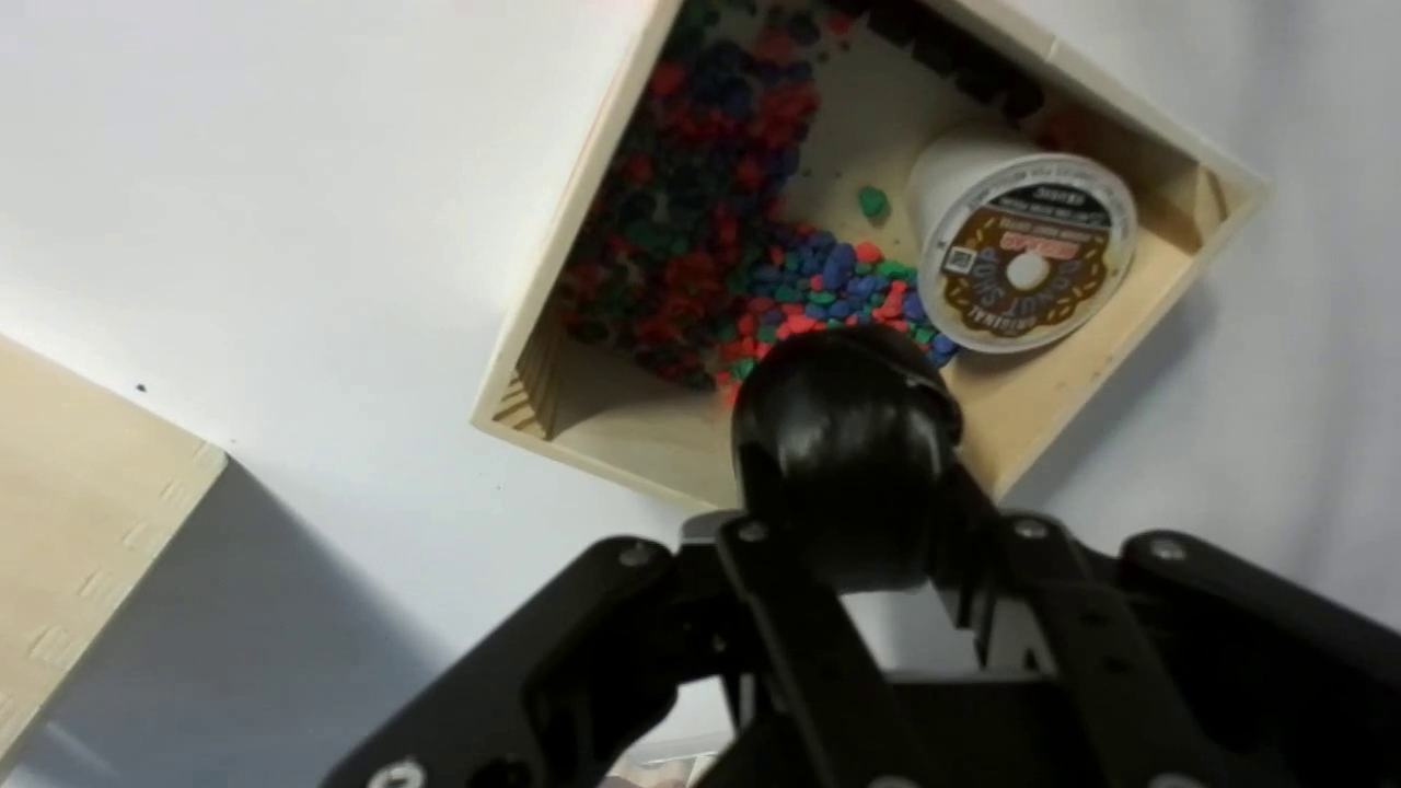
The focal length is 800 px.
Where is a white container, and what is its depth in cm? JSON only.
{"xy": [1023, 217], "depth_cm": 18.1}
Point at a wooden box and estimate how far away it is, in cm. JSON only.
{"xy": [571, 403], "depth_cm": 21.3}
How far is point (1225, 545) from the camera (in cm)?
30.7
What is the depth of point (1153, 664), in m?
0.090
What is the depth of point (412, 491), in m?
0.278
